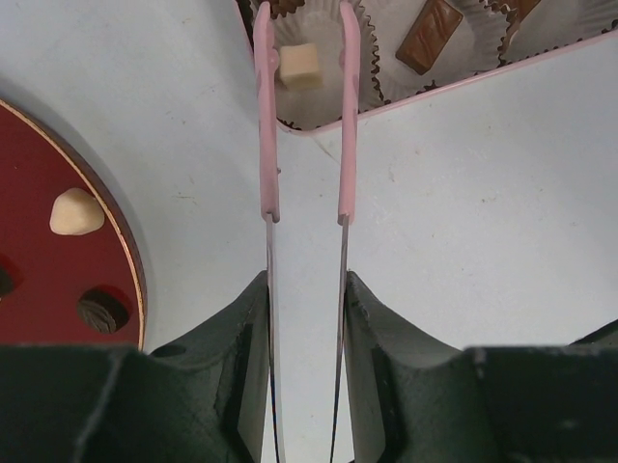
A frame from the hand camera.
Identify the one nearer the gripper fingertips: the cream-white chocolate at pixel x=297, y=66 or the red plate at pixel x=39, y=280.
The cream-white chocolate, it's closer.
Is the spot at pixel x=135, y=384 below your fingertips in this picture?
Yes.
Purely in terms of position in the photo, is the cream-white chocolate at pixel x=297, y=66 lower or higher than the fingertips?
In the photo, the cream-white chocolate at pixel x=297, y=66 appears higher than the fingertips.
